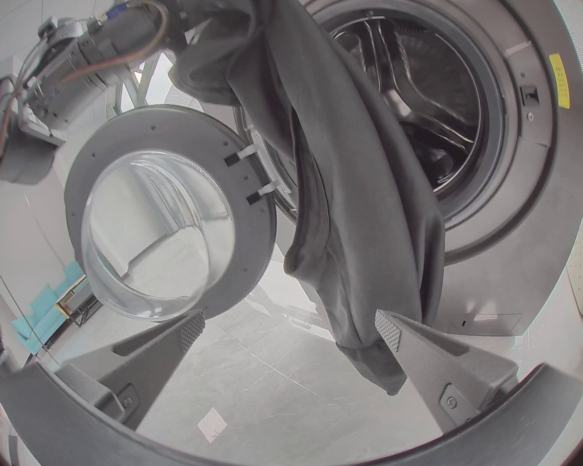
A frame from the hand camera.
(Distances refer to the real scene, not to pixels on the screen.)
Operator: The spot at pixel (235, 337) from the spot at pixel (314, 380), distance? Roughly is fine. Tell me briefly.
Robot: Somewhere around 336 millimetres.
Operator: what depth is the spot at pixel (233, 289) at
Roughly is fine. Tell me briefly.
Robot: Close to 368 millimetres.
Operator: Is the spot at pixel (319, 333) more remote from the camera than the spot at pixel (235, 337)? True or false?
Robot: False
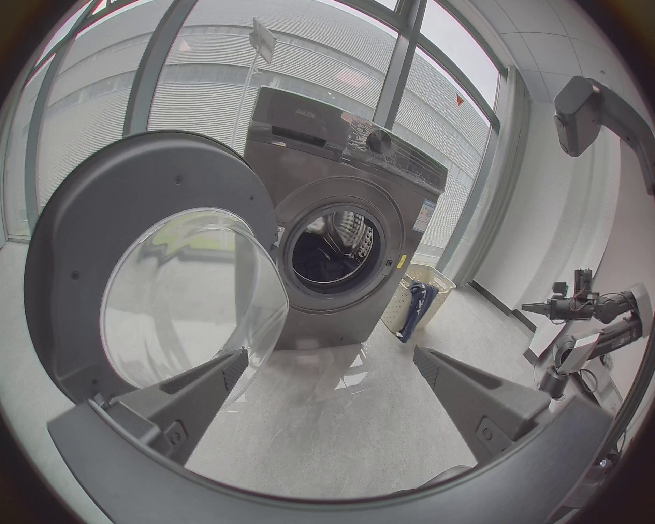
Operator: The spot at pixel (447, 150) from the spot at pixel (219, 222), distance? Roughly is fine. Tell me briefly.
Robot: Somewhere around 1933 millimetres.
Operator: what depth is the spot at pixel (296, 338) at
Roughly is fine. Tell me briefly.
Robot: Close to 663 millimetres.
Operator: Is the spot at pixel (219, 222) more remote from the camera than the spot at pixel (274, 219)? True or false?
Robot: False
